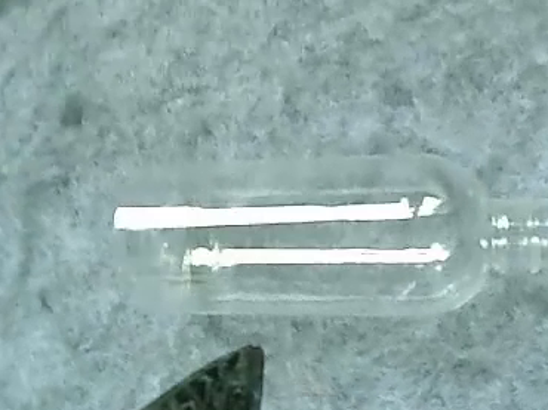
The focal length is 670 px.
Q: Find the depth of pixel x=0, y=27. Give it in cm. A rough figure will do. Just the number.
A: 24
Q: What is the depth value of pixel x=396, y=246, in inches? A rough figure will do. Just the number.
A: 8
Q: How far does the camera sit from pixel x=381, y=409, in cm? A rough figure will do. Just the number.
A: 19
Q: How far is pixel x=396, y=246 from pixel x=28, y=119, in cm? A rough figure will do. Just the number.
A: 13
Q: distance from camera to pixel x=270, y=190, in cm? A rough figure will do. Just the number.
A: 20
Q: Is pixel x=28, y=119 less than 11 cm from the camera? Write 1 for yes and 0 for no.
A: 0
